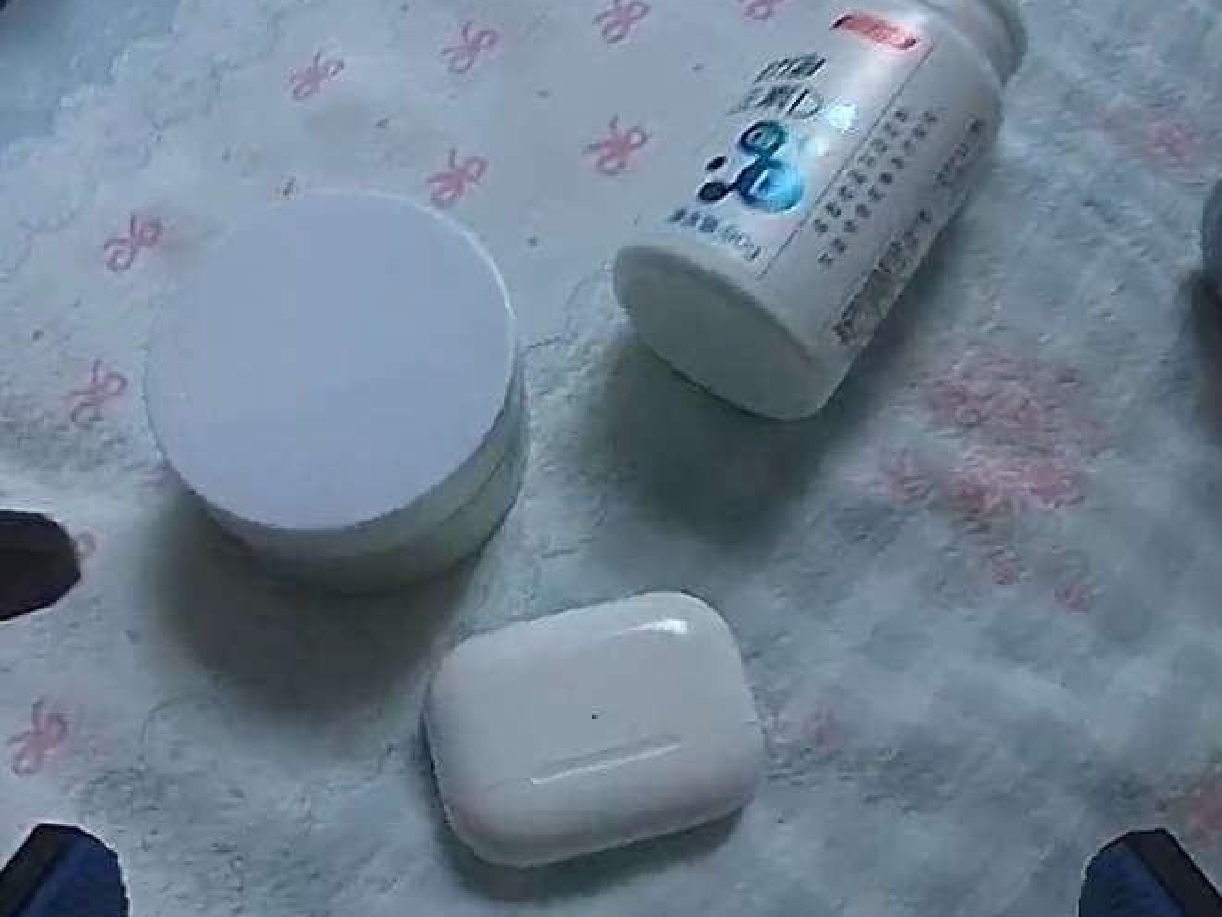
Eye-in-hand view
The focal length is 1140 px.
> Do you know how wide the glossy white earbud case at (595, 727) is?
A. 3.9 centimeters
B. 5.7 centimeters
B
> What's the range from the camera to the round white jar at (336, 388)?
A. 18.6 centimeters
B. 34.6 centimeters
A
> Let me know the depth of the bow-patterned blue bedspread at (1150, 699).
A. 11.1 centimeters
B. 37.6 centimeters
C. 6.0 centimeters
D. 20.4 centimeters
D
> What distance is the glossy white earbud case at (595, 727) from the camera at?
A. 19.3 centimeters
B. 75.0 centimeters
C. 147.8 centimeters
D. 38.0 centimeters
A
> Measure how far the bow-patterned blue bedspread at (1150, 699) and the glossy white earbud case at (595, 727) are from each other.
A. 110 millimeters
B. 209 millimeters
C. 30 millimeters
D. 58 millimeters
A
